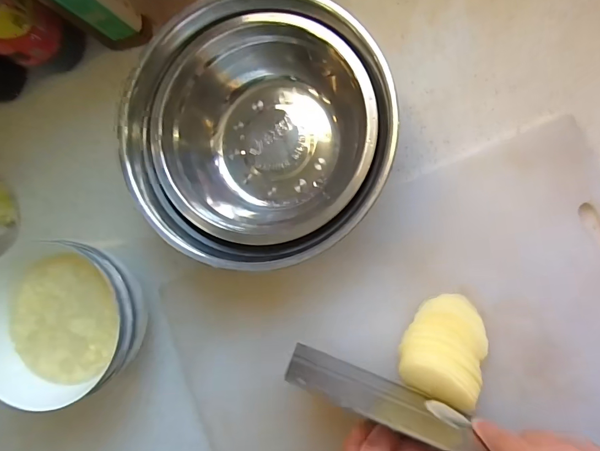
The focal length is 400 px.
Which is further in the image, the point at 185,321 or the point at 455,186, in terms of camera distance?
the point at 185,321

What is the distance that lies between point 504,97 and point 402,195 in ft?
0.463

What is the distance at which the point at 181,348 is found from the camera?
436 millimetres

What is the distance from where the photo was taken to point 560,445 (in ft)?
0.831

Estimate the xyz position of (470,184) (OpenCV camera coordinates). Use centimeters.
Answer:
(16.8, -4.0, 37.7)

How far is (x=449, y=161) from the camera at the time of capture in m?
0.384

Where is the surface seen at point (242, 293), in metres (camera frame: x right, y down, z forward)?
(-0.059, 0.071, 0.423)

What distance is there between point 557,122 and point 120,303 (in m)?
0.442

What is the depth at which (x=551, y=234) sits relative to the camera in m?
0.352

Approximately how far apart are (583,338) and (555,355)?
0.094 feet

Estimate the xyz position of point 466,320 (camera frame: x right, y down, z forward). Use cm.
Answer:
(15.3, 8.7, 35.1)

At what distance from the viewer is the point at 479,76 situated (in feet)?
1.255

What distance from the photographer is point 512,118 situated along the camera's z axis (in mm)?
375

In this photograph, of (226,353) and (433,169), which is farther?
(226,353)

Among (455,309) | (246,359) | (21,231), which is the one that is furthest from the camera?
(21,231)

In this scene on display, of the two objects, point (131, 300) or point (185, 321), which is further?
point (185, 321)

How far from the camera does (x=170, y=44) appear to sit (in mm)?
379

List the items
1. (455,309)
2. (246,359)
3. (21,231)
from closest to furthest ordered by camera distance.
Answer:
(455,309) → (246,359) → (21,231)

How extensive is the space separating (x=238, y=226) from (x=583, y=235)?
1.072ft

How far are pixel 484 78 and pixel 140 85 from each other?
33.0cm

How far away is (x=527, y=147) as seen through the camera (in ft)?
1.202

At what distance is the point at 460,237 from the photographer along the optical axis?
379 millimetres

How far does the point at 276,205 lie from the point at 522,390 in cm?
29.5
